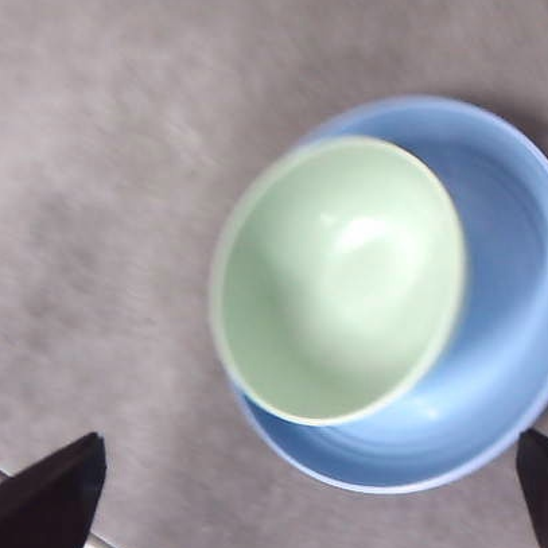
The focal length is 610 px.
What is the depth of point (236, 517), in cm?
35.9
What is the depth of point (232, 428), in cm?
37.2
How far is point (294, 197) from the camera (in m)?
0.319
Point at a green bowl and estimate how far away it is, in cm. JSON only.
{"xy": [339, 267], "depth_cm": 34.1}
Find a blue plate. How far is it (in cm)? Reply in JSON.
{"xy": [504, 366], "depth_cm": 28.8}
